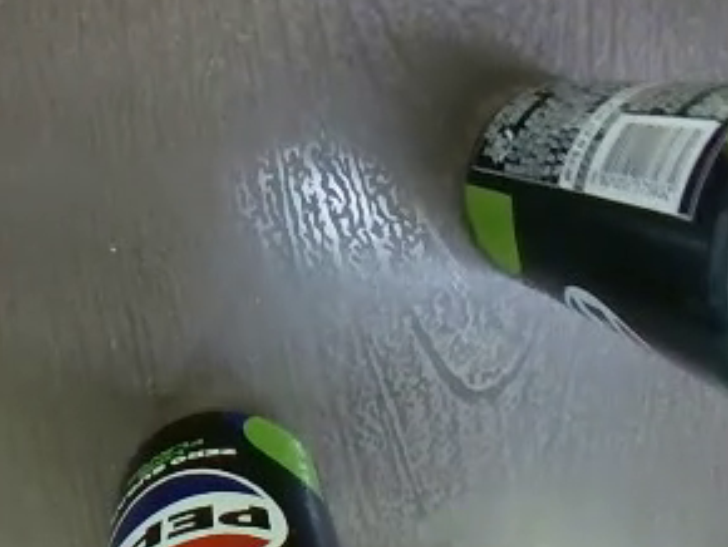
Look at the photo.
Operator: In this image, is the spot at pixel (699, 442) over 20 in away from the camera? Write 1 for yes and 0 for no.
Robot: 0
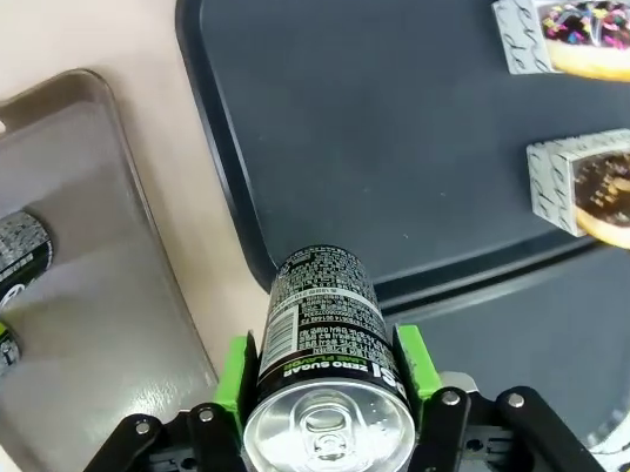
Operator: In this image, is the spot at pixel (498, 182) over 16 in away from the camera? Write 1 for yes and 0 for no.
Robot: 0
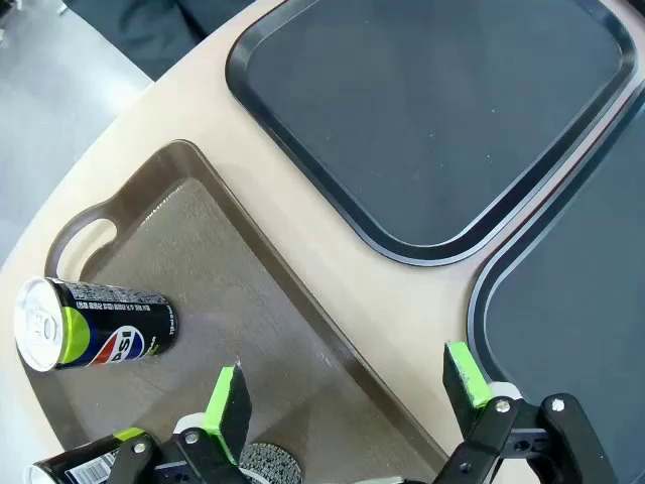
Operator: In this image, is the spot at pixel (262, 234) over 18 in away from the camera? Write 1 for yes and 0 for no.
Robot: 0
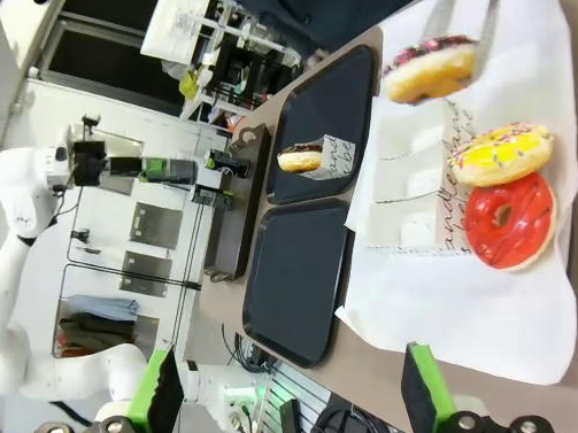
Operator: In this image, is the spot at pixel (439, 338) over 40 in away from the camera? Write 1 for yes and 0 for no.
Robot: 0
